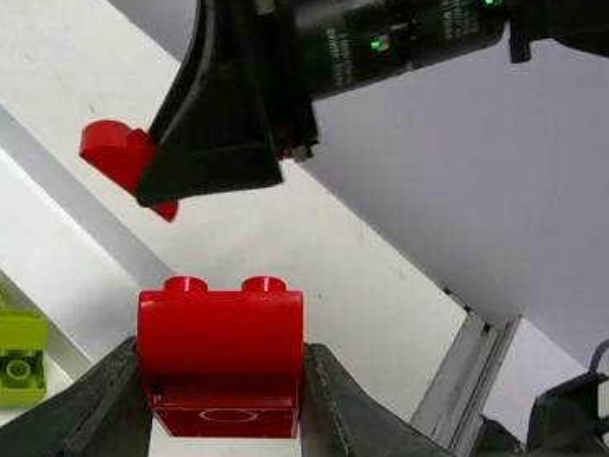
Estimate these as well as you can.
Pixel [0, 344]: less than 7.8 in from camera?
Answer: No.
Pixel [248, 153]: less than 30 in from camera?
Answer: Yes.
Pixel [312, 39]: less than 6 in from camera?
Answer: No.
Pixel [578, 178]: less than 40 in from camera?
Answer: Yes.
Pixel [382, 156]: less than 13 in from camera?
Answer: No.
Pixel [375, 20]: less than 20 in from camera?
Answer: Yes.
